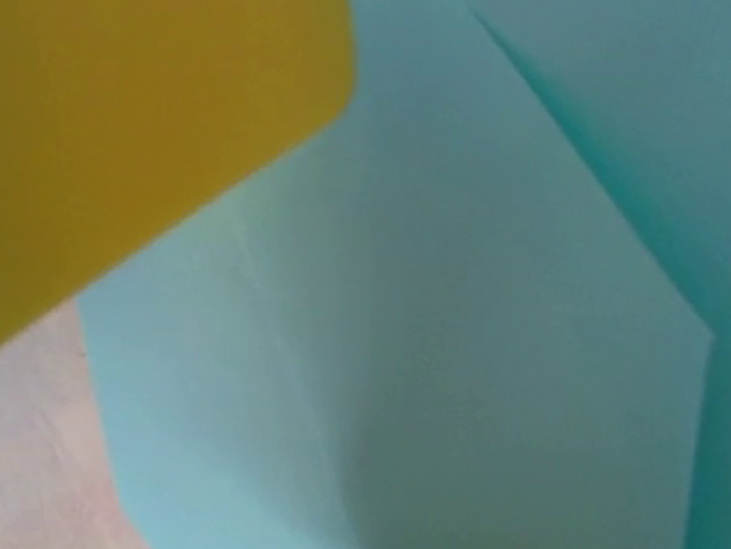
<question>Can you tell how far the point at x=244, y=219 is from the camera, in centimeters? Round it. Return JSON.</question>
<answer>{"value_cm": 9}</answer>
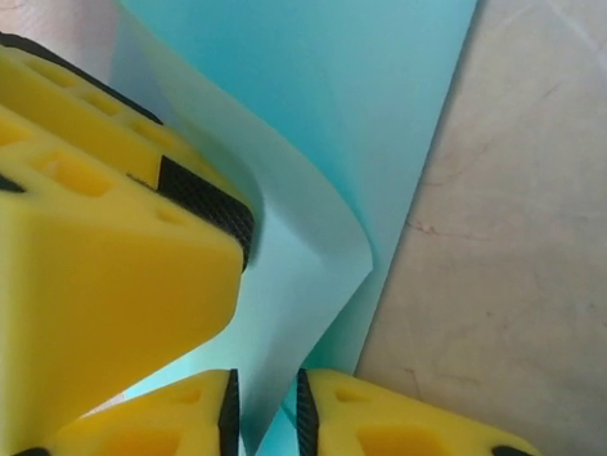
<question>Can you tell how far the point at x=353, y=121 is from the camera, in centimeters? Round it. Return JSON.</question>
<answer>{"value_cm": 8}</answer>
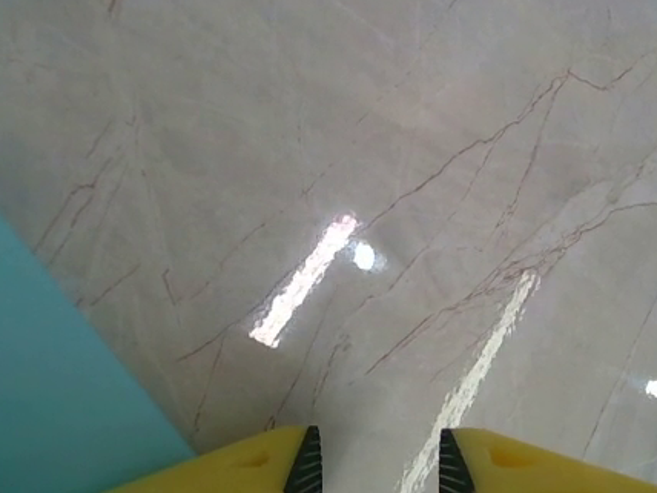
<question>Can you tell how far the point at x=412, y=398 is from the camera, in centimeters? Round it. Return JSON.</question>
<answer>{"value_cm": 11}</answer>
